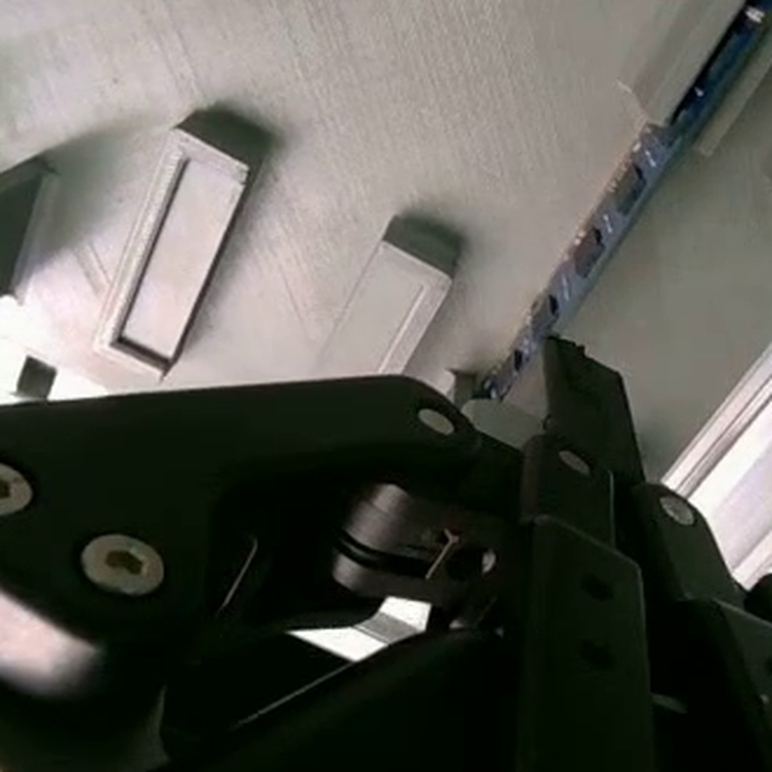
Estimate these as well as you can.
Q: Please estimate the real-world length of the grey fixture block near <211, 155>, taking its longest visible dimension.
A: 6.0cm
